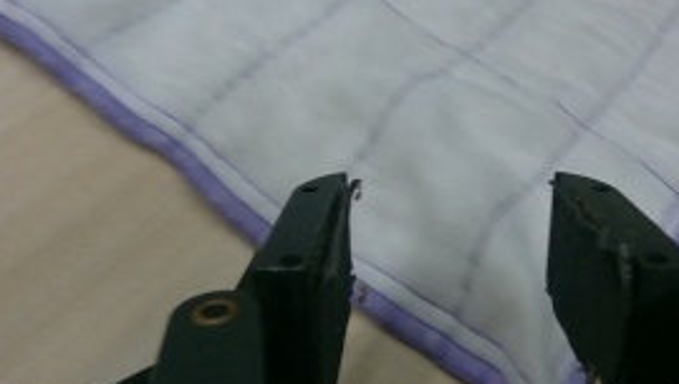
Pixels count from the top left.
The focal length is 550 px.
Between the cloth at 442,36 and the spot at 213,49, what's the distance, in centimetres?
I get 7.5 cm.
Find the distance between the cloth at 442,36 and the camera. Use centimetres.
About 18.2 cm.
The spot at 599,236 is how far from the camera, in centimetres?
Looks like 7.7 cm.
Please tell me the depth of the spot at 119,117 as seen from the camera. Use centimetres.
16.5 cm.
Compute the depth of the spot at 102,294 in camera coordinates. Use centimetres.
13.7 cm from the camera.
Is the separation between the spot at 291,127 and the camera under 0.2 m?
Yep.
